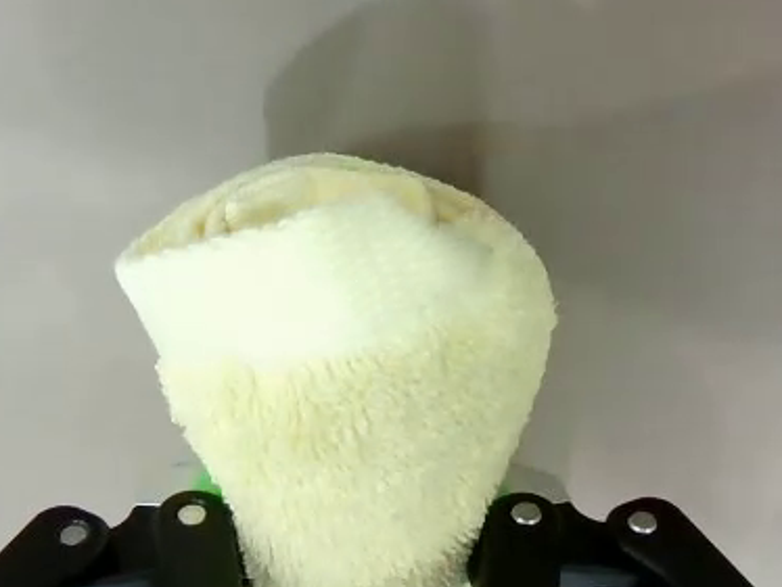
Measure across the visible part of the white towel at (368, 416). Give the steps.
Real size ≈ 5.3 cm
Endpoints: (211, 473), (546, 352)
Apparent size = sqrt((546 - 211)^2 + (473 - 352)^2) = 356 px
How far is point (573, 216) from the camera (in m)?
0.157
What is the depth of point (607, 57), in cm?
14.2
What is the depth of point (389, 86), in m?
0.154
